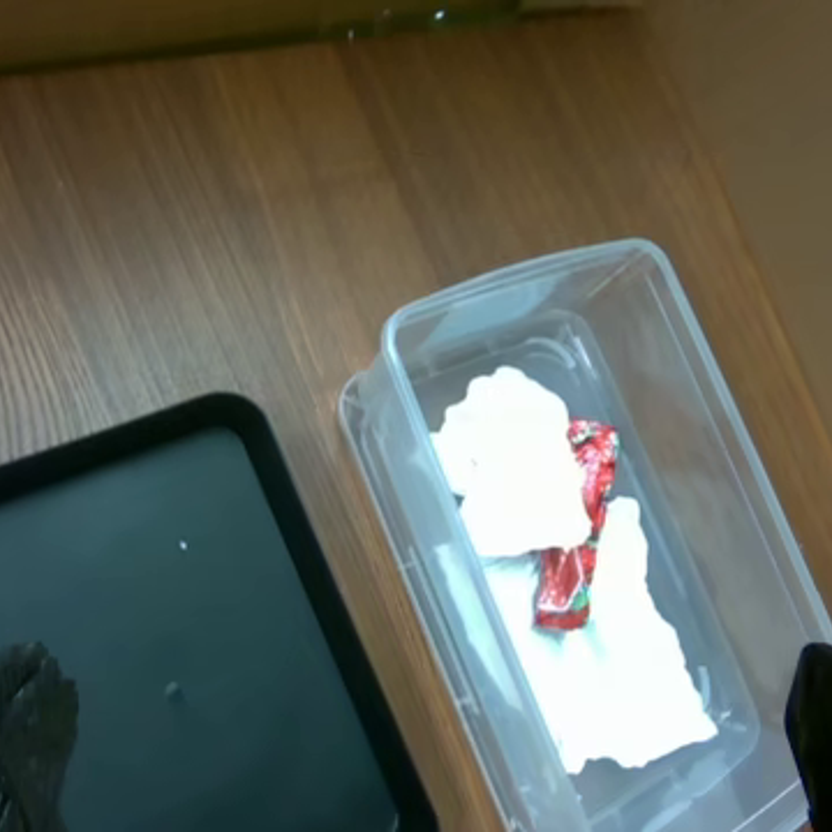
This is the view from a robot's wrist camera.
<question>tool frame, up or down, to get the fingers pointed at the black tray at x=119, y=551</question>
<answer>Down</answer>
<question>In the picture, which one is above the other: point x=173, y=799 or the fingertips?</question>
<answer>The fingertips</answer>
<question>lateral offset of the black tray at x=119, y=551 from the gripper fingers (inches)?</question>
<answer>Left 6.5 in</answer>
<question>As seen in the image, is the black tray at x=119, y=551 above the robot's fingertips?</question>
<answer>Yes</answer>
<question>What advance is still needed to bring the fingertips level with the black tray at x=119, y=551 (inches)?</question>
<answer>9.9 in</answer>
